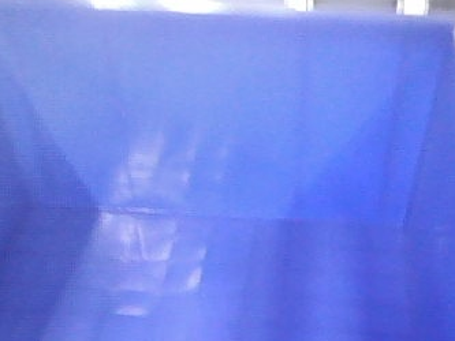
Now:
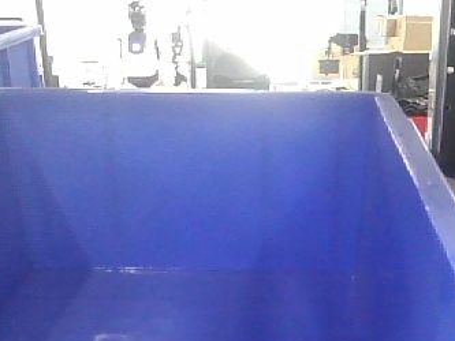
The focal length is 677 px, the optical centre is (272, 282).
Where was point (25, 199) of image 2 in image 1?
[15, 131]
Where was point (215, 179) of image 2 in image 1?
[243, 116]
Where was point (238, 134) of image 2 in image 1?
[273, 63]
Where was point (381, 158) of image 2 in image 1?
out of view
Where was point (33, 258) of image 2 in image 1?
[31, 195]
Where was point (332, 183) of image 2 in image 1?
[387, 127]
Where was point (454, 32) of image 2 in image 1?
out of view
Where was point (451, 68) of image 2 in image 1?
out of view
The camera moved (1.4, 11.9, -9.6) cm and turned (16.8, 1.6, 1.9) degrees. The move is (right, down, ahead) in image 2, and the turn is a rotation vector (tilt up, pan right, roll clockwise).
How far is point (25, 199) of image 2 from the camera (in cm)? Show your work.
Same point in image 1: (15, 131)
Lens distortion: small
With the camera's turn undone = (15, 131) rotated by (-16.8, -1.6, -1.9) degrees = (-3, 340)
Shift in y = 340 - 199 = 141 px
Pixels from centre = 340 - 282 = 58 px
Depth = (focal length × move down - pixels from centre × move ahead) / shift = (677 × 11.9 - 58 × (-9.6)) / 141 = (8056.3 - (-556.8)) / 141 = 8613.1 / 141 = 61.1 cm
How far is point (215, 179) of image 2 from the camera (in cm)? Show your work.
Same point in image 1: (243, 116)
Lens distortion: small
With the camera's turn undone = (243, 116) rotated by (-16.8, -1.6, -1.9) degrees = (223, 319)
Shift in y = 319 - 179 = 140 px
Pixels from centre = 319 - 282 = 37 px
Depth = (focal length × move down - pixels from centre × move ahead) / shift = (677 × 11.9 - 37 × (-9.6)) / 140 = (8056.3 - (-355.2)) / 140 = 8411.5 / 140 = 60.1 cm
